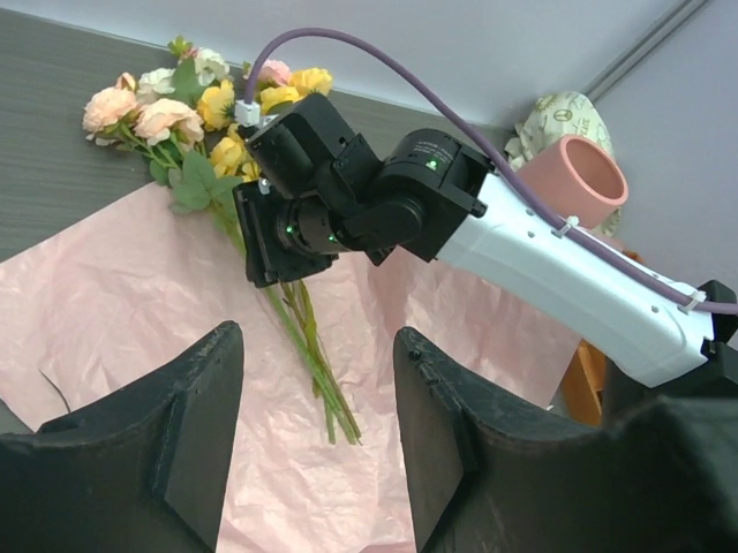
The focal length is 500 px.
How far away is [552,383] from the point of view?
0.539 metres

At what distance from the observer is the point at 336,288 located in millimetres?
623

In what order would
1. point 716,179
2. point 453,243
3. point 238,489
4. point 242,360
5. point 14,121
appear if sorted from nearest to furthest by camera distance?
point 242,360, point 453,243, point 238,489, point 14,121, point 716,179

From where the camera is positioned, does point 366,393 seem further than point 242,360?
Yes

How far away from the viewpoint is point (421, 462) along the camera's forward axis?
10.5 cm

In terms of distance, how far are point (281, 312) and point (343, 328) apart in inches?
3.23

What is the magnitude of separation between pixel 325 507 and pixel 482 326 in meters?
0.253

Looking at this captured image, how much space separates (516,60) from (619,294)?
0.697 m

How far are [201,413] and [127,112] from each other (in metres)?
0.544

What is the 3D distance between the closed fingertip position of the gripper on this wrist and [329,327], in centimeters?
44.5

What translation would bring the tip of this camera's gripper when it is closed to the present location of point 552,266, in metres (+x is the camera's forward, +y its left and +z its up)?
(0.186, -0.134, 0.025)

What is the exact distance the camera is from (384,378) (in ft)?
1.955

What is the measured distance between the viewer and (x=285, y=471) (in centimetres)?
47.7

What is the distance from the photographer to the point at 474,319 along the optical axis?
0.567 meters

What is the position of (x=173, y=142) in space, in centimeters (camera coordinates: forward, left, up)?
(56.9, 23.1, 15.9)

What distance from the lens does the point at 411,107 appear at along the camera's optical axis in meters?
0.910

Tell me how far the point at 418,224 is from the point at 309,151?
0.094 m

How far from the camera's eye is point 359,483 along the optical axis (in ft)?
1.689

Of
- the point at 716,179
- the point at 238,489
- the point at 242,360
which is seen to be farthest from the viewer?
the point at 716,179

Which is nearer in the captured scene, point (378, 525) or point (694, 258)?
point (378, 525)

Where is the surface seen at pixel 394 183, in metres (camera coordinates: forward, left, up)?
(0.326, -0.016, 0.060)

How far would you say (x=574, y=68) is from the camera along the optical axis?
3.143 ft

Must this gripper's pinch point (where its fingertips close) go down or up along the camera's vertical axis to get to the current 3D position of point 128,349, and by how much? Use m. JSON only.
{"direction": "down", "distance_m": 0.051}

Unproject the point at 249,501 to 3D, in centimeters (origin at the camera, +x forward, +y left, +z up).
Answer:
(44.1, 10.9, -20.4)

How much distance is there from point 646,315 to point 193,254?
435 mm

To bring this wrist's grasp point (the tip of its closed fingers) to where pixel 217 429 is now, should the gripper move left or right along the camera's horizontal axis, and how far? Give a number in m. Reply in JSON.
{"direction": "left", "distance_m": 0.018}

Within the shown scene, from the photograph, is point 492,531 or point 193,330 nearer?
point 492,531
